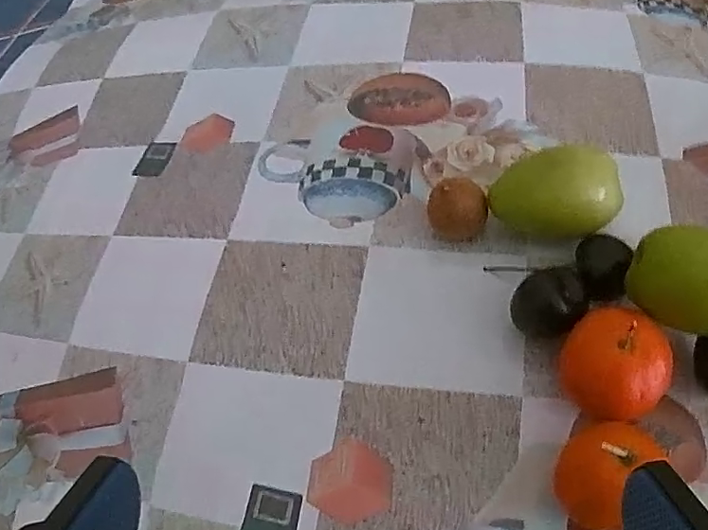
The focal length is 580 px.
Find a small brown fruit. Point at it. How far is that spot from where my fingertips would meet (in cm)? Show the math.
Where the fingertips would meet: at (374, 442), depth ≈ 13.1 cm
Small brown fruit: at (457, 209), depth ≈ 22.8 cm
Ahead = object depth − fingertip depth = 22.8 − 13.1 = 9.7 cm
Right of the fingertips ≈ 3.3 cm
Down from the fingertips ≈ -6.7 cm
Distance = √(ahead² + right² + down²) = √(9.7² + 3.3² + (-6.7)²) = 12.2 cm
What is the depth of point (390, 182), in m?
0.265
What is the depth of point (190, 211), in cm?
27.3
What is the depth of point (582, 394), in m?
0.181
